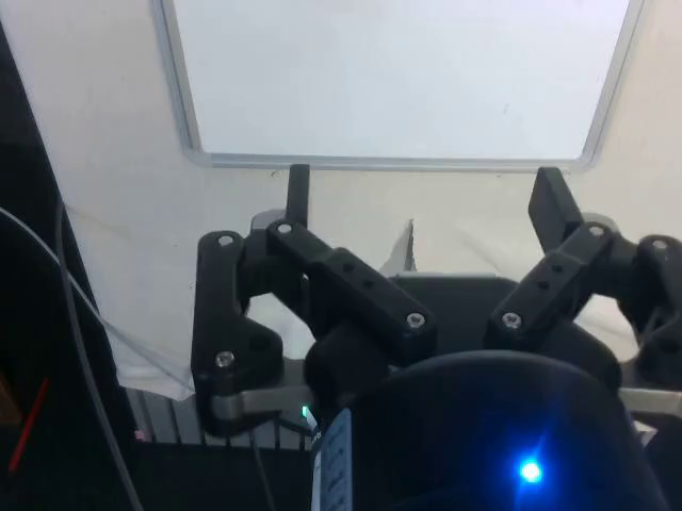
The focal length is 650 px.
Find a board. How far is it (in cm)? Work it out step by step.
Pixel: (405, 76)
Opposite edges: (171, 85), (616, 85)
Size in the image = 616 - 171 = 445 px
Physical size ~ 39.0 cm
Distance from the camera = focal length * physical size / size in the image = 650 * 39.0 / 445 = 57.0 cm
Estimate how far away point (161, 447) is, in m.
1.048
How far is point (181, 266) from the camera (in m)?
0.751
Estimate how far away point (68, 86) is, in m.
0.587
